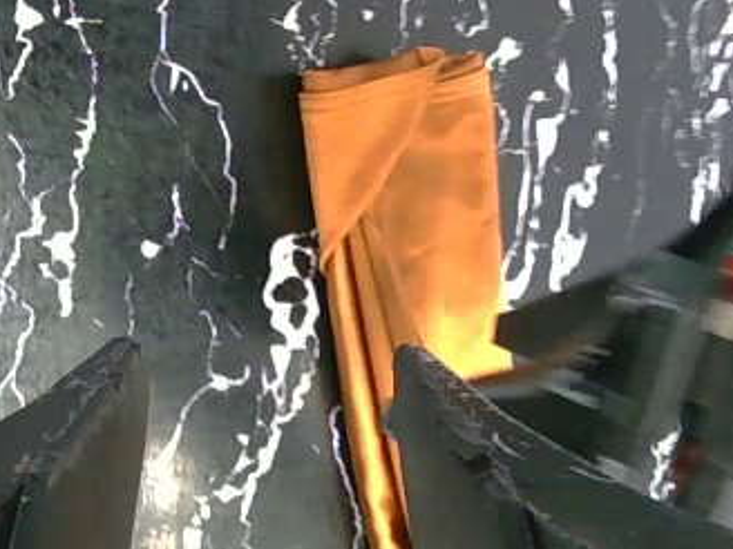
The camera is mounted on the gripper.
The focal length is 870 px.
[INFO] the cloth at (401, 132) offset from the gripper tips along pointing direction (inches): 6.4
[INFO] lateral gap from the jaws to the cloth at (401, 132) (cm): right: 4.3
